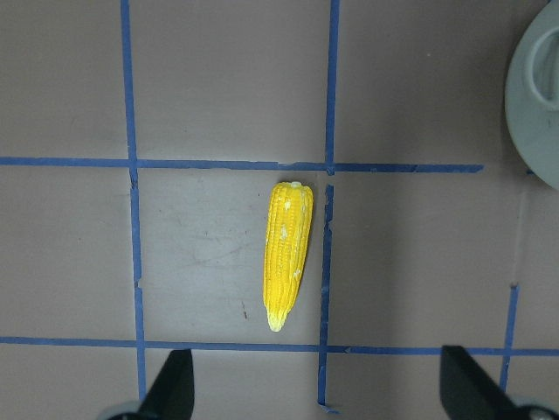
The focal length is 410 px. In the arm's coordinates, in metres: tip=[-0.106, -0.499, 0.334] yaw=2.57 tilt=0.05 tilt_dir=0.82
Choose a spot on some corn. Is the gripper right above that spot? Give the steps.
Corn: at (288, 254)
Going straight down, the gripper lands at: (297, 221)
Gap right in the image ≈ -0.010 m
Gap up in the image ≈ -0.038 m
Image right, in the arm's axes = (cos(yaw), sin(yaw)) = (cos(2.57), sin(2.57)) = (-0.841, 0.541)
Image up, in the arm's axes = (-sin(yaw), cos(yaw)) = (-0.541, -0.841)
Move = gap right * image right + gap up * image up = -0.010 * (-0.841, 0.541) + (-0.038) * (-0.541, -0.841) = (0.029, 0.027) m
Goal = tip + move = (-0.106, -0.499) + (0.029, 0.027) = (-0.077, -0.472) m
Length of the move = sqrt(0.029^2 + 0.027^2) = 0.040 m
Lined up (within 0.02 m)? 0.040 >= 0.02, so no
